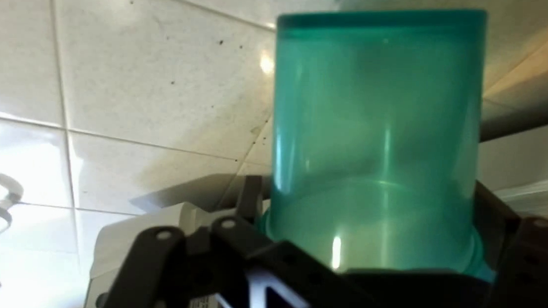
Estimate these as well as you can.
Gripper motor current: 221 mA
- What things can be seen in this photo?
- A see-through teal cup, black gripper parts and a pale tiled surface are in view, with part of a shiny metallic object at the left edge.
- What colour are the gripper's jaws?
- Black
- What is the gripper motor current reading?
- 221 mA
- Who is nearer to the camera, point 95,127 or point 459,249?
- point 459,249
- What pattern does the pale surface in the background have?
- It has a grid of square tiles separated by thin lines, with a few dark specks.
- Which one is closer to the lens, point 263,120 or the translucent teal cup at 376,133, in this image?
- the translucent teal cup at 376,133
